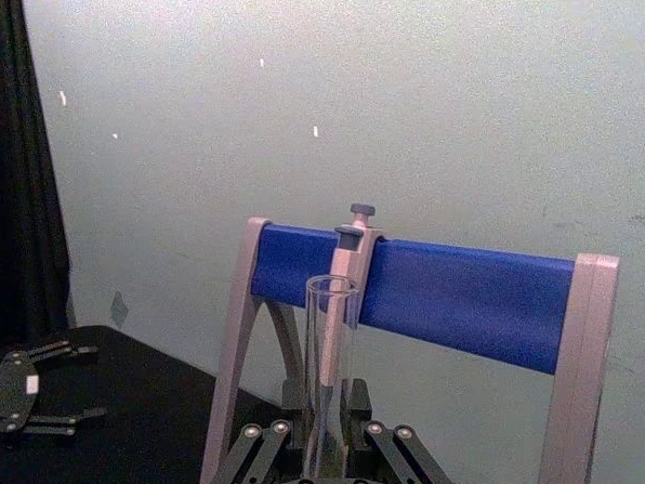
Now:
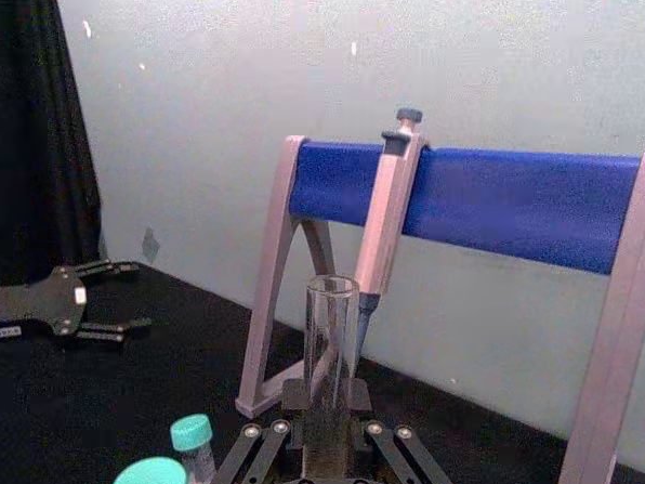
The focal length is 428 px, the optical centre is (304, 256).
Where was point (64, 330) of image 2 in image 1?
[10, 426]
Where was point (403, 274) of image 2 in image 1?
[368, 349]
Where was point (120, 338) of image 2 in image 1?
[72, 431]
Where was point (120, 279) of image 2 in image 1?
[78, 362]
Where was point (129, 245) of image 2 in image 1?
[98, 308]
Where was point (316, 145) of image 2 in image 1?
[277, 228]
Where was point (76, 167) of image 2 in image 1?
[45, 229]
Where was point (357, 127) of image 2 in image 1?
[321, 204]
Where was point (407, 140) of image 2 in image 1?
[360, 234]
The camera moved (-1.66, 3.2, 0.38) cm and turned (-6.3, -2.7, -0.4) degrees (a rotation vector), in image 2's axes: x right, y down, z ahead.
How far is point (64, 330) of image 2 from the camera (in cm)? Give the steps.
In image 1: (10, 426)
Lens distortion: small
With the camera's turn undone = (10, 426) rotated by (6.3, 2.7, 0.4) degrees = (47, 368)
Shift in y = 368 - 330 = 38 px
Pixels from centre = 368 - 256 = 112 px
Depth = (focal length * move down - pixels from centre * move ahead) / shift = (428 * 3.2 - 112 * 0.38) / 38 = (1369.6 - 42.56) / 38 = 1327.04 / 38 = 34.9 cm
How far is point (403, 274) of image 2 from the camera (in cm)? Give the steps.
In image 1: (368, 349)
Lens distortion: small
With the camera's turn undone = (368, 349) rotated by (6.3, 2.7, 0.4) degrees = (387, 302)
Shift in y = 302 - 274 = 28 px
Pixels from centre = 302 - 256 = 46 px
Depth = (focal length * move down - pixels from centre * move ahead) / shift = (428 * 3.2 - 46 * 0.38) / 28 = (1369.6 - 17.48) / 28 = 1352.12 / 28 = 48.3 cm
